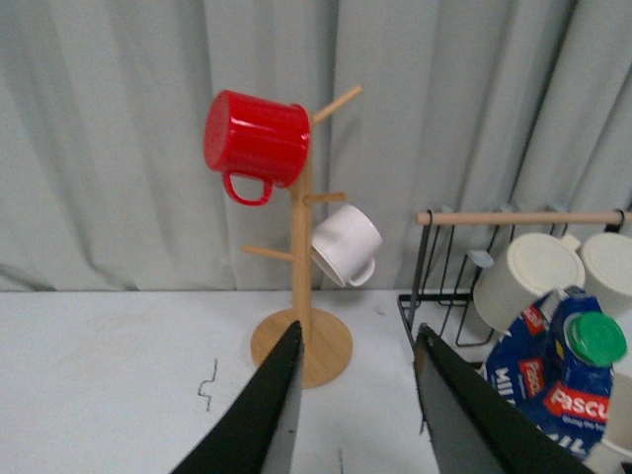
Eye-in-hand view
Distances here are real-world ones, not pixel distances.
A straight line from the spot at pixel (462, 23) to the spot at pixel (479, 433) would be 41.6 cm long.
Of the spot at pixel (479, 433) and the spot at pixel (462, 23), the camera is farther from the spot at pixel (462, 23).
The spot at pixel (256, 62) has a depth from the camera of 38.2 cm.
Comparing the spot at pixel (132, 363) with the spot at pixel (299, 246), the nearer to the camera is the spot at pixel (299, 246).
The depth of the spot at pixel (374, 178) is 46.0 cm.
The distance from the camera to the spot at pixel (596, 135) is 43.7 cm.
